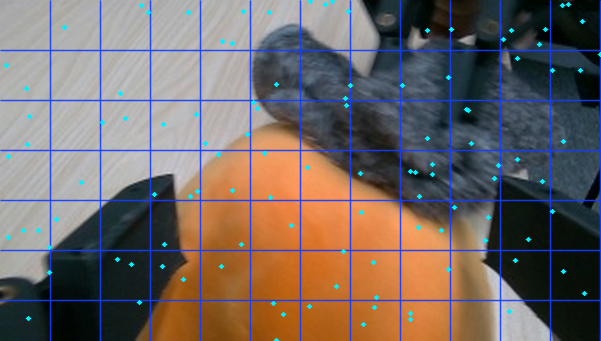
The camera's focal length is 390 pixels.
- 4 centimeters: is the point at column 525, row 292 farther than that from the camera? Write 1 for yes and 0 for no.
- 1
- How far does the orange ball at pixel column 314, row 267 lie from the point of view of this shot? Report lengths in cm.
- 11.6 centimeters.
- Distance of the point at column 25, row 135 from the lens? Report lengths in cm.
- 27.0 centimeters.
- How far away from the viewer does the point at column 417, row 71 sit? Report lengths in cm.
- 12.5 centimeters.
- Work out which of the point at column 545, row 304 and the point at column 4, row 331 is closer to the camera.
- The point at column 4, row 331.
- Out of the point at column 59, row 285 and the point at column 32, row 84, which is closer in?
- The point at column 59, row 285.
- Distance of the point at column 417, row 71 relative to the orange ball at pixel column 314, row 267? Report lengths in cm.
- 7.1 centimeters.
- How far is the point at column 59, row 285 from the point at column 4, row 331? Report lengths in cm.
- 1.1 centimeters.
